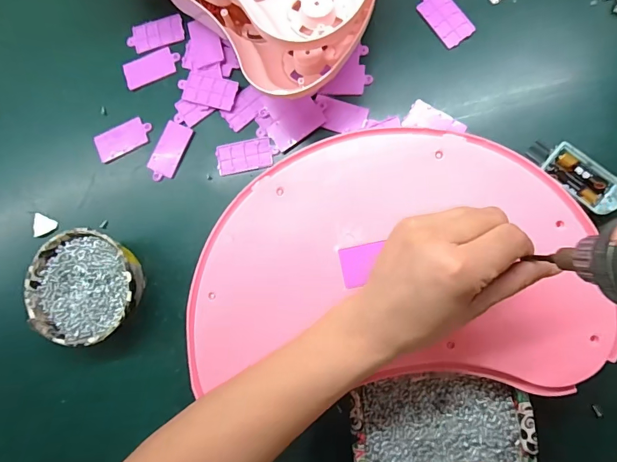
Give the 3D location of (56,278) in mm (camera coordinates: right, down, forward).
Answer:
(-263, 50, 439)

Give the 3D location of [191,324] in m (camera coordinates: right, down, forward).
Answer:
(-0.104, 0.083, 0.368)

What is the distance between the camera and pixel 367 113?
426mm

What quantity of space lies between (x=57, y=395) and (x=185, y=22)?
0.444m

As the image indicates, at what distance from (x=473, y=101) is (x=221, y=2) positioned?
26.5 cm

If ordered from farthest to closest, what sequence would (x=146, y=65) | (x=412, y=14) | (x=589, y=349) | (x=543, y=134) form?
(x=146, y=65)
(x=412, y=14)
(x=543, y=134)
(x=589, y=349)

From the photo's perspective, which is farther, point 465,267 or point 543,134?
point 543,134

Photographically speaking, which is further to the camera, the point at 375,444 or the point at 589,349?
the point at 375,444

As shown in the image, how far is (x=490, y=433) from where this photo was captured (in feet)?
1.089

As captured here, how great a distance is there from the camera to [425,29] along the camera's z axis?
0.425 metres

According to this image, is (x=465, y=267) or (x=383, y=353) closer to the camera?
(x=465, y=267)

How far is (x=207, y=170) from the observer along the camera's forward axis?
453mm

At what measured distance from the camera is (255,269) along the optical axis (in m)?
0.359

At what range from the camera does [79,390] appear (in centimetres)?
46.1

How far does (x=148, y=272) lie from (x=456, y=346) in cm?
32.6

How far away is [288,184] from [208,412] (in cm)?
19.0

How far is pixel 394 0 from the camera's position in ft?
1.430

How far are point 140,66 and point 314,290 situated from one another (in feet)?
1.112

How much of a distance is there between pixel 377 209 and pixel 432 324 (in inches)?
4.99

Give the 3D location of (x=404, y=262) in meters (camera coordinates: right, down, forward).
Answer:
(0.059, 0.020, 0.247)

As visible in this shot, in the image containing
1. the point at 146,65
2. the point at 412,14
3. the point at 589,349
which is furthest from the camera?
the point at 146,65

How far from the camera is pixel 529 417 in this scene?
0.323m

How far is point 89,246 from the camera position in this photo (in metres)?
0.428
